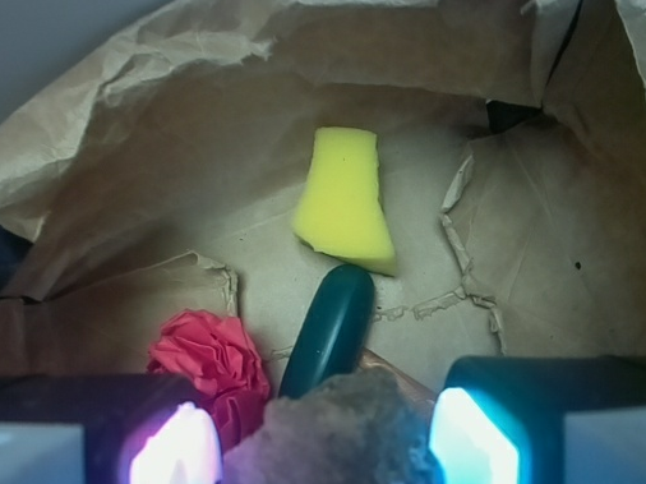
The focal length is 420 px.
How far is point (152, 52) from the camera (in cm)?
12.0
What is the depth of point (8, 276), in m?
0.111
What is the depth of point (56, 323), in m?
0.198
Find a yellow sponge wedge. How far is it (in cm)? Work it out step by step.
Position in the image: (338, 216)
Opposite edges: (341, 258), (372, 133)
Size in the image = √((372 − 341)² + (258 − 133)²) = 129 px
Real size ≈ 5.6 cm
Depth = focal length × real size ÷ size in the image = 420 × 5.6 ÷ 129 = 18.2 cm
